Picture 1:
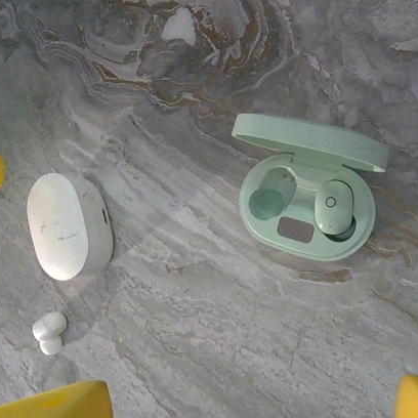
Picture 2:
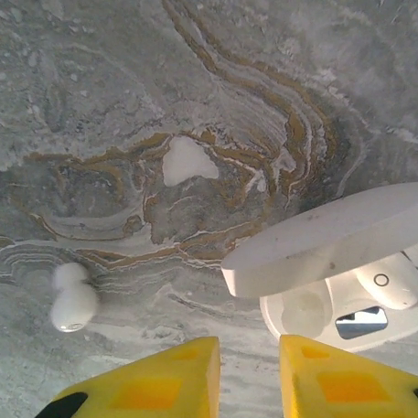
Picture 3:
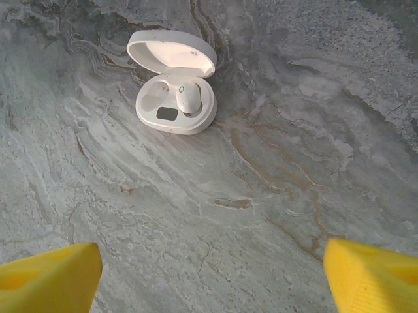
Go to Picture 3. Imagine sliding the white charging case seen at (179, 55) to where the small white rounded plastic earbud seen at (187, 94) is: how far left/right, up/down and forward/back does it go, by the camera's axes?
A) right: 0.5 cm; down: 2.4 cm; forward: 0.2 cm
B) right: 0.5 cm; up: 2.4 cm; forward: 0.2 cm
A
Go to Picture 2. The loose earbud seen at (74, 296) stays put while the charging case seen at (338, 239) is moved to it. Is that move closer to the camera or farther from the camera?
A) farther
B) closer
A
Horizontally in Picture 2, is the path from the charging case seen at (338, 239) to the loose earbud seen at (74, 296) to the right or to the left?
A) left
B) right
A
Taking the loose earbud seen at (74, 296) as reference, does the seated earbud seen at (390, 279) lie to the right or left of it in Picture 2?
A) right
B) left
A
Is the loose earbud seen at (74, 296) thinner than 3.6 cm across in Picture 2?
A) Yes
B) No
A
